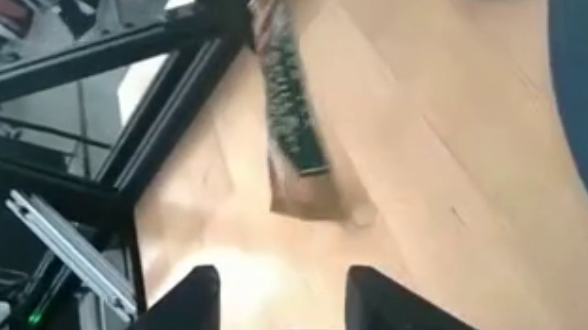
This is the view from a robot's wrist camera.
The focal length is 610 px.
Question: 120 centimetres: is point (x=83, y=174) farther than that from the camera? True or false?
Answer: false

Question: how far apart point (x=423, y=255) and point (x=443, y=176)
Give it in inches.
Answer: 1.5

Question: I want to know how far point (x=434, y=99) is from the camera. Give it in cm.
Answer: 31.3

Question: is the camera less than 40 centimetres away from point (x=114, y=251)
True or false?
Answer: false

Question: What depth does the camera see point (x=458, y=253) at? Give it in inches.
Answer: 10.8

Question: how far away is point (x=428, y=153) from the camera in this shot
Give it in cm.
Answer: 30.5

